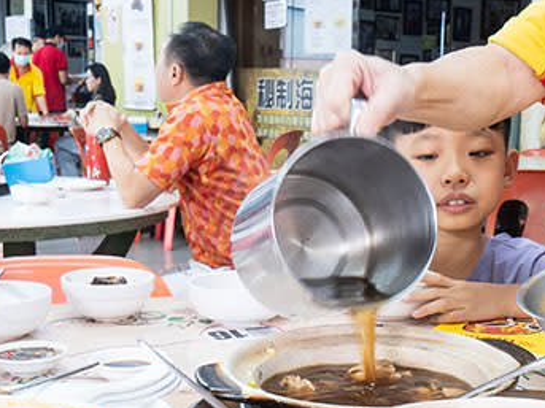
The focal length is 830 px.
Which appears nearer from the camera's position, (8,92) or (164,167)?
(164,167)

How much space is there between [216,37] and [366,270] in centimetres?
313

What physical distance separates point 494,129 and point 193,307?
0.98 m

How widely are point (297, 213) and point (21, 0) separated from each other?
1545 centimetres

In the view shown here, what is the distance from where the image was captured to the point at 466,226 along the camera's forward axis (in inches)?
87.8

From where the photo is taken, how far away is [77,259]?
248cm

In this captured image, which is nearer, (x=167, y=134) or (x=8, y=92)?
(x=167, y=134)

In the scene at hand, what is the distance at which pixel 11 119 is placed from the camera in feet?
35.5

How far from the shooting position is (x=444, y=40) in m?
7.48

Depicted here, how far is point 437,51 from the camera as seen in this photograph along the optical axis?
7519 millimetres

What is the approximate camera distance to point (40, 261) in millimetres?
2516

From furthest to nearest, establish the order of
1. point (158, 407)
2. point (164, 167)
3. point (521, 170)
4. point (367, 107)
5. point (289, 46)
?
point (289, 46) > point (521, 170) > point (164, 167) > point (367, 107) > point (158, 407)

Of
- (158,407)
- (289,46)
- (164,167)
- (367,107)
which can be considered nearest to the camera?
(158,407)

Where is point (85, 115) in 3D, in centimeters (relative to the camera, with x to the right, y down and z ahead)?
(-93, -43, 433)

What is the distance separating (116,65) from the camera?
11186 mm

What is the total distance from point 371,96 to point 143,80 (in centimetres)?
952

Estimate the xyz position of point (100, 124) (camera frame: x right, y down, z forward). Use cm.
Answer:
(-81, -37, 413)

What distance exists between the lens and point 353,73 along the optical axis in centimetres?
139

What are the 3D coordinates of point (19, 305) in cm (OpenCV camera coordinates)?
(-46, 19, 157)

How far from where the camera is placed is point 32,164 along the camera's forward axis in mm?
4512

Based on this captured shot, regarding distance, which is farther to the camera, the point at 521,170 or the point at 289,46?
the point at 289,46

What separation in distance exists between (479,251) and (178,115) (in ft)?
5.82

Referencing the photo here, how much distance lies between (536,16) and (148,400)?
1.28m
